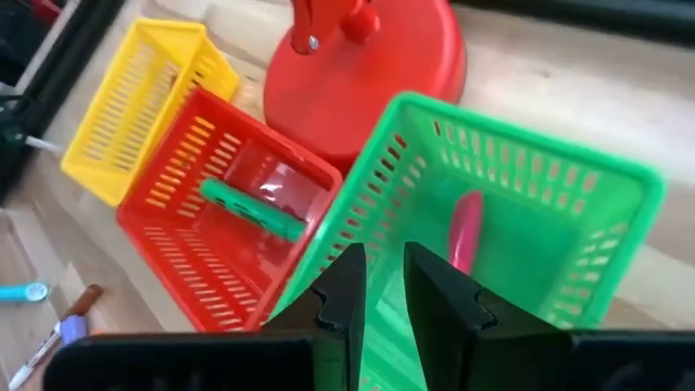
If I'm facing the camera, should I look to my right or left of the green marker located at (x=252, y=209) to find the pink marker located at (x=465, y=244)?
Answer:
Left.
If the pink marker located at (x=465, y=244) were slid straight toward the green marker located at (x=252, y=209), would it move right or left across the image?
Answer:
Left.
